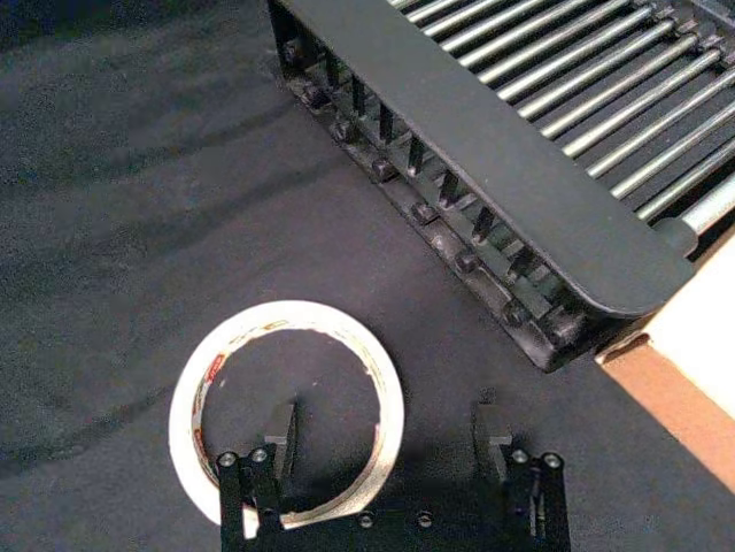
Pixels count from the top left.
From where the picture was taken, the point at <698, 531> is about 16.8 centimeters away.
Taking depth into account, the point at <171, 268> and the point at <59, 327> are 5.6 centimeters apart.
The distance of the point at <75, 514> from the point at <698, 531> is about 23.8 centimeters.
